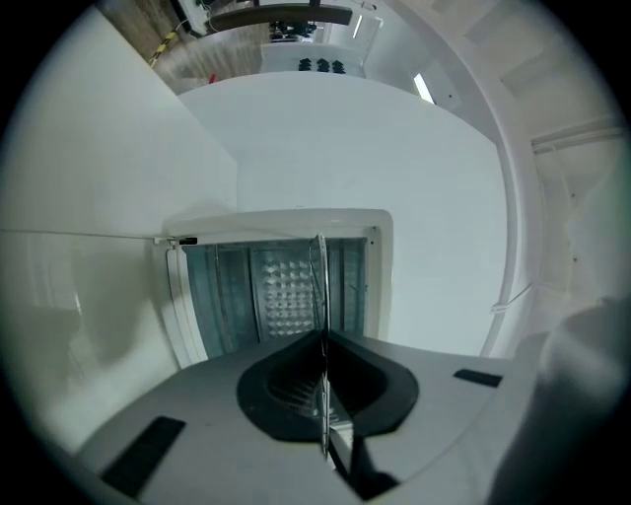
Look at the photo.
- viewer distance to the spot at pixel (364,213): 0.14 m
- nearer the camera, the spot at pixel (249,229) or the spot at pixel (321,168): the spot at pixel (249,229)
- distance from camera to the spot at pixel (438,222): 0.42 m
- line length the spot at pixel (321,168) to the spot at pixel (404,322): 0.56 m
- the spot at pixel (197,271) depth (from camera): 0.16 m
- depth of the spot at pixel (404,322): 0.45 m
